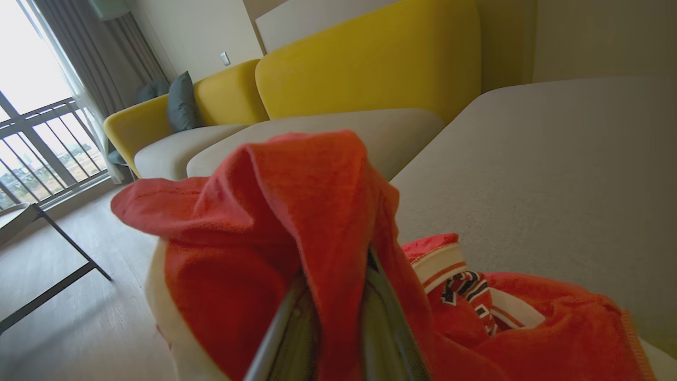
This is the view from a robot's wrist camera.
In the actual world, the spot at pixel (383, 43) is how far from the seat located at (555, 175) (centimetres)? Close to 68.2 cm.
The dark cushion located at (183, 100) vs the spot at pixel (129, 177), which is nearer the lens? The dark cushion located at (183, 100), it seems.
I'm trying to figure out if the seat located at (555, 175) or the spot at pixel (464, 168) is closer to the camera. Which? The seat located at (555, 175) sits closer.
How far apart, point to point, are the spot at pixel (233, 129) and the dark cushion located at (183, 100) (centimetres)? Estimated: 77.3 cm.
How much more distant from the viewpoint is the spot at pixel (65, 255) than the spot at pixel (461, 64) (centimetres)? About 68.8 cm.
Work out how far the spot at pixel (233, 129) is from the camera's viewpoint. In centimetres, please. Estimated at 141.9 cm.
What's the distance from my viewpoint to the spot at pixel (383, 43) (centimetres)? Approximately 84.3 cm.
What's the spatial distance between the spot at pixel (65, 255) and the spot at pixel (464, 168) (centimetres)? Estimated: 213.9 cm.
